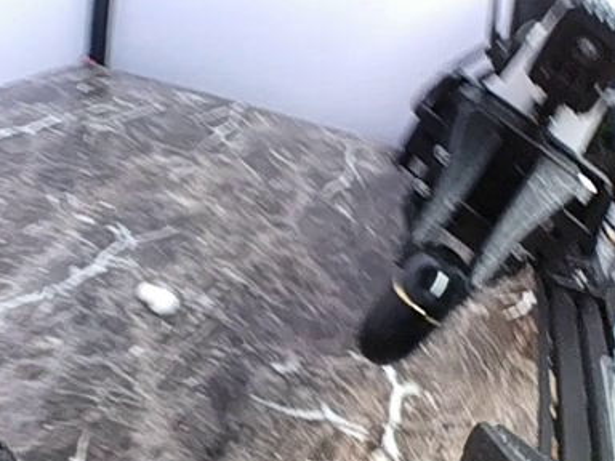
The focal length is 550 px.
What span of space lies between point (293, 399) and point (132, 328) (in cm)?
11.3

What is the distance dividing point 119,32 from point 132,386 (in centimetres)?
76.1

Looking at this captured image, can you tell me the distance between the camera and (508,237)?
20.6 cm

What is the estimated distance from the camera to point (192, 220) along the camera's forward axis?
468 mm

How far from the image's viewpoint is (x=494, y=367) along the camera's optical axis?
0.38m

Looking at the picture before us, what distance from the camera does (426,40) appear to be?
72.6 cm

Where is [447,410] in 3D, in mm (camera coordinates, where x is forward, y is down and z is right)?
(334, 115, 91)

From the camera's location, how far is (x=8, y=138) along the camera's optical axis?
1.732 feet

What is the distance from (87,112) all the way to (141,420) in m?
0.47

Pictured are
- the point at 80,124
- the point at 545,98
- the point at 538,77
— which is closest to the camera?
the point at 538,77

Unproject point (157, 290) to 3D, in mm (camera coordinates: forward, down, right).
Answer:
(365, 42, -101)

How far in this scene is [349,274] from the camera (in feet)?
1.46

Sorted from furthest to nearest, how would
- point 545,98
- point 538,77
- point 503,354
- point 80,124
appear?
point 80,124 → point 503,354 → point 545,98 → point 538,77

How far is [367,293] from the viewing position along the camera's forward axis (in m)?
0.43

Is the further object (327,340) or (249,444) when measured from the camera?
(327,340)

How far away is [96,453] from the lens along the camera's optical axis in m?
0.25

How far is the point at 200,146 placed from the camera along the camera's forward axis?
1.997 feet

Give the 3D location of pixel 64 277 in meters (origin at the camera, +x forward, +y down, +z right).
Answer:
(0.363, 0.036, -0.171)

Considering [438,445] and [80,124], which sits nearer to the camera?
[438,445]

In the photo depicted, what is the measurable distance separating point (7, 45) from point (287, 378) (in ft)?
2.14

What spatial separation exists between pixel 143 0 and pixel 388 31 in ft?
1.36

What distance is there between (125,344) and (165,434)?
0.240 ft

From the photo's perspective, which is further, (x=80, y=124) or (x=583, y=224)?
(x=80, y=124)
